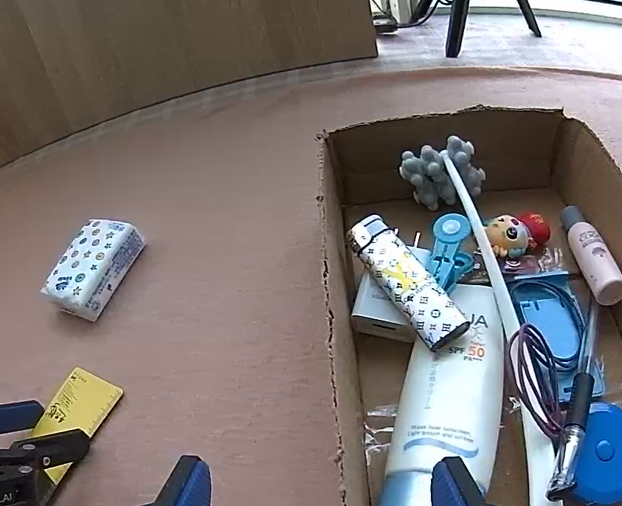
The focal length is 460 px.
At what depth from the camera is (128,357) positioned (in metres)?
0.28

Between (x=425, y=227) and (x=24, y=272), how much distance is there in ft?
1.14

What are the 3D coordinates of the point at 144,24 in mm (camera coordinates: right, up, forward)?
(-183, 267, 444)

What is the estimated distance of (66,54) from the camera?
0.46 meters

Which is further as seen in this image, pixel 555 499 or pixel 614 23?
pixel 614 23

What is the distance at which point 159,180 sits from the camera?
0.40 metres

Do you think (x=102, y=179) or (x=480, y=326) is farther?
(x=102, y=179)

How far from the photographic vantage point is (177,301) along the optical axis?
0.30 meters

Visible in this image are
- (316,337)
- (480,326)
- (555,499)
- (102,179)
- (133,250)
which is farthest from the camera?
(102,179)

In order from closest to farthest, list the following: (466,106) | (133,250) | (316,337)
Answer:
(316,337)
(133,250)
(466,106)

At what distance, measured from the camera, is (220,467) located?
21.7 centimetres

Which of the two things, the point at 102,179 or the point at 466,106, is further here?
the point at 102,179

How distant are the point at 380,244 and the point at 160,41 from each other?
1.274 feet

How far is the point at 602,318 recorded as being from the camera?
223 mm

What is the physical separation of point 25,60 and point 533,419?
2.039 ft

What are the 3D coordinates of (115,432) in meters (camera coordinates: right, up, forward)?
(-0.120, -0.104, 0.242)

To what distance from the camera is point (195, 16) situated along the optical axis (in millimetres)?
443

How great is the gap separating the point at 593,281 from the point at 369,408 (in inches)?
5.55

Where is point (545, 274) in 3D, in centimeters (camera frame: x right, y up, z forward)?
(13.5, -0.7, 23.9)

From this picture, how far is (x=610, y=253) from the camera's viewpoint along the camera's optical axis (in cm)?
22.7

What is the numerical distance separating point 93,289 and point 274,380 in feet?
0.49

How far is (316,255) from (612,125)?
0.988ft

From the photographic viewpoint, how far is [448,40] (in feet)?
1.46
